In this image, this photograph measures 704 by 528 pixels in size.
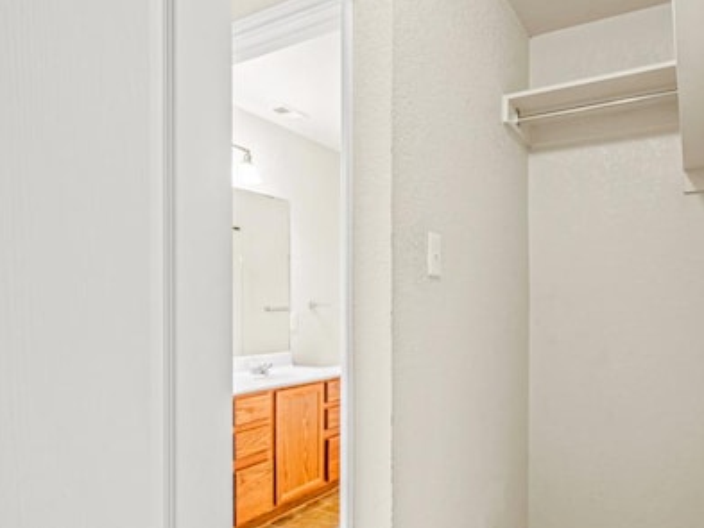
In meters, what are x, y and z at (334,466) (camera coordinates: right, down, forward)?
(-0.12, 1.36, 3.48)

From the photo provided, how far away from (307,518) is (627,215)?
237 centimetres

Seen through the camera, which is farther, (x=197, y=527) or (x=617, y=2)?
(x=617, y=2)

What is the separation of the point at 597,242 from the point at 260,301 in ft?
7.47

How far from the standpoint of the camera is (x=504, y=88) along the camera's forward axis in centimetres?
223

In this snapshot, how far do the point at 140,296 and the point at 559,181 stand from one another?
2128 millimetres

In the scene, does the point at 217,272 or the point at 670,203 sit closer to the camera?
the point at 217,272

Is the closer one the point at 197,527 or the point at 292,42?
the point at 197,527

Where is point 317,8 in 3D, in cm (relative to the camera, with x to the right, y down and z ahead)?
(-11, -82, 181)

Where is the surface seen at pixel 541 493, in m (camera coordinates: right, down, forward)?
(0.88, 1.06, 2.36)

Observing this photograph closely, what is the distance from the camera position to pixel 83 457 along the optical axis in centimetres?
66

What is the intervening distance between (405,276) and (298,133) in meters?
2.89

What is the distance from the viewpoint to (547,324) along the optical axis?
241 cm

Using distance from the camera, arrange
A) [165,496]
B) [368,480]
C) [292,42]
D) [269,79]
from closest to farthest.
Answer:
[165,496] → [368,480] → [292,42] → [269,79]

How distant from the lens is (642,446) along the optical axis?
2.15 metres

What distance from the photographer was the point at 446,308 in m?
1.67

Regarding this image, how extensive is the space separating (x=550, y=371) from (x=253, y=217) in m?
2.24

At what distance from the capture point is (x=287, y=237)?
160 inches

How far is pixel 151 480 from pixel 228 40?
0.69 meters

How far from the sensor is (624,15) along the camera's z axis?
2.33m

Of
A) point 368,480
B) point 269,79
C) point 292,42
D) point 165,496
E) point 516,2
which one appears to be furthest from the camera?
point 269,79

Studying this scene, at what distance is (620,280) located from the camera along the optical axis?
2.26 metres

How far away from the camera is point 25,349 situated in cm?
62
